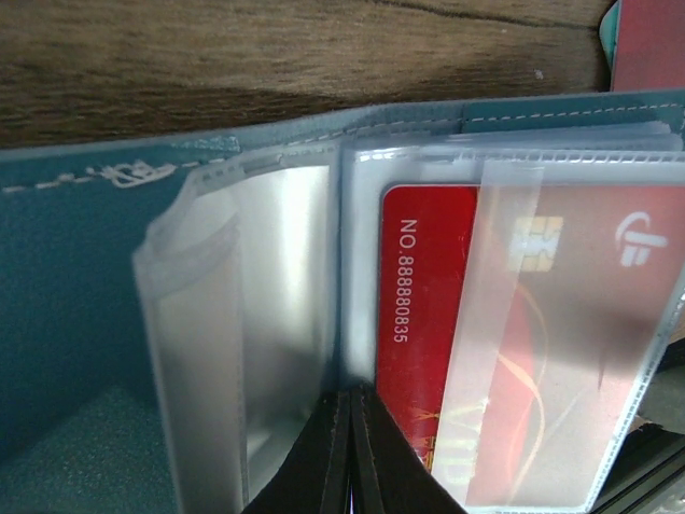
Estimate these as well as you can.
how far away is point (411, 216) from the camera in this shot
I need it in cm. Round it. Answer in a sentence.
From the look of it, point (411, 216) is 7 cm from the camera.

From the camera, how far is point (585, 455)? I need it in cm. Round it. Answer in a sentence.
Looking through the camera, point (585, 455) is about 10 cm away.

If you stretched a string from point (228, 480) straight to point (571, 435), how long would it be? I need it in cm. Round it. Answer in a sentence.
distance from point (228, 480) to point (571, 435) is roughly 8 cm

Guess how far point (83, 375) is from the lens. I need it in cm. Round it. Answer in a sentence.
Point (83, 375) sits 7 cm from the camera.

